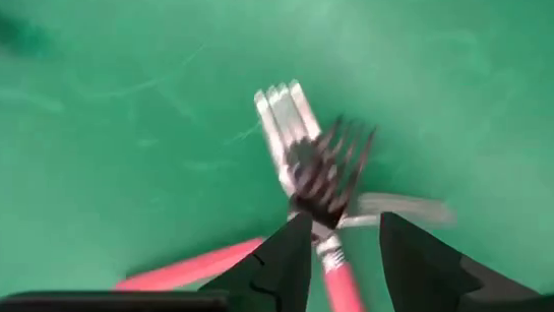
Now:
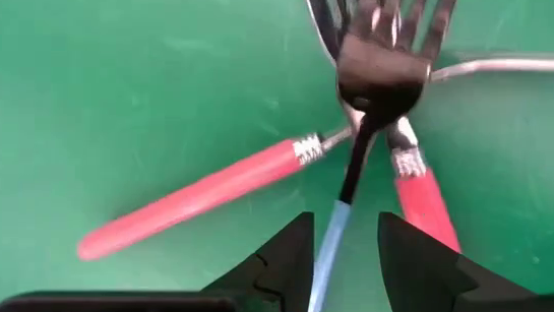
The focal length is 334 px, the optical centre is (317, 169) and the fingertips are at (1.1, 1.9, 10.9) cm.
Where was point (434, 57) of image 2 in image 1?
[349, 198]
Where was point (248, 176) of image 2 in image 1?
[234, 258]
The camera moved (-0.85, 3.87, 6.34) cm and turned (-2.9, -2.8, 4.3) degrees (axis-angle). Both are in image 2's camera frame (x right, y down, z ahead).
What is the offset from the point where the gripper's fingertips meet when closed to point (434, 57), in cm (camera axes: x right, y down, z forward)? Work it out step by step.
Same point in image 1: (349, 198)
Lens distortion: small
Without the rotation = (349, 198) rotated by (2.9, 2.8, -4.3) degrees = (367, 178)
Disparity in y = 178 - 57 = 121 px
Pixels from centre = 178 - 169 = 9 px
Depth = (focal length * move down - pixels from centre * move ahead) / disparity = (334 * 3.87 - 9 * 6.34) / 121 = (1292.58 - 57.06) / 121 = 1235.52 / 121 = 10.2 cm
Right of the camera = (x - centre x) * depth / focal length = (434 - 317) * 10.2 / 334 = 3.6 cm
Down from the camera = (y - centre y) * depth / focal length = (57 - 169) * 10.2 / 334 = -3.4 cm
Offset = (right, down, depth) - fingertips = (3.6, -3.4, 10.2) - (1.1, 1.9, 10.9) = (2.5, -5.3, -0.7) cm
Between the fingers? no
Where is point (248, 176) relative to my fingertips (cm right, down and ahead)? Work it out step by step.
Same point in image 1: (234, 258)
Lens distortion: small
Without the rotation = (234, 258) rotated by (2.9, 2.8, -4.3) degrees = (258, 245)
Disparity in y = 245 - 176 = 69 px
Pixels from centre = 245 - 169 = 76 px
Depth = (focal length * move down - pixels from centre * move ahead) / disparity = (334 * 3.87 - 76 * 6.34) / 69 = (1292.58 - 481.84) / 69 = 810.74 / 69 = 11.7 cm
Right of the camera = (x - centre x) * depth / focal length = (248 - 317) * 11.7 / 334 = -2.4 cm
Down from the camera = (y - centre y) * depth / focal length = (176 - 169) * 11.7 / 334 = 0.2 cm
Offset = (right, down, depth) - fingertips = (-2.4, 0.2, 11.7) - (1.1, 1.9, 10.9) = (-3.5, -1.7, 0.8) cm
Between the fingers? maybe
